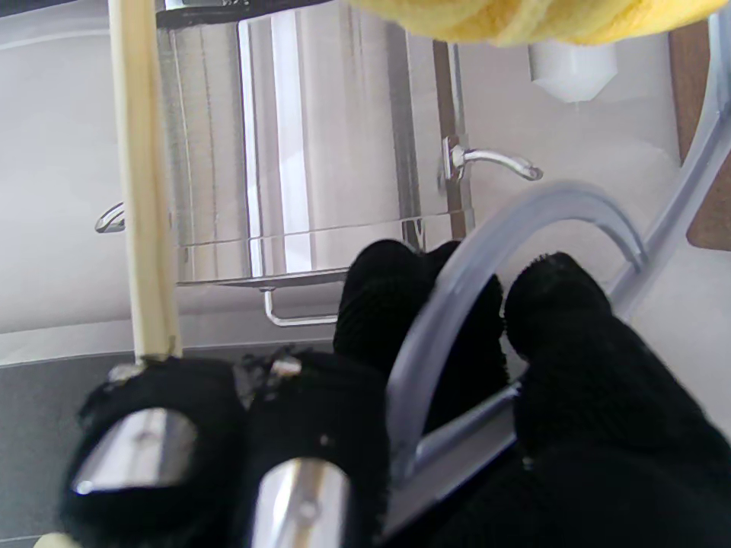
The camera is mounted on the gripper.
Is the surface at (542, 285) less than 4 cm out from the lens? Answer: no
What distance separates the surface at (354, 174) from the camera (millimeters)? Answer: I'd say 350 mm.
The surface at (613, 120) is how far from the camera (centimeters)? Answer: Looks like 31.0 cm.
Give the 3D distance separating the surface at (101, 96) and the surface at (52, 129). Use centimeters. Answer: Roughly 5.2 cm in a straight line.
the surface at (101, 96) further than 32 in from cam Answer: no
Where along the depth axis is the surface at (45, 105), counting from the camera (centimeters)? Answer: Depth: 37.1 cm.
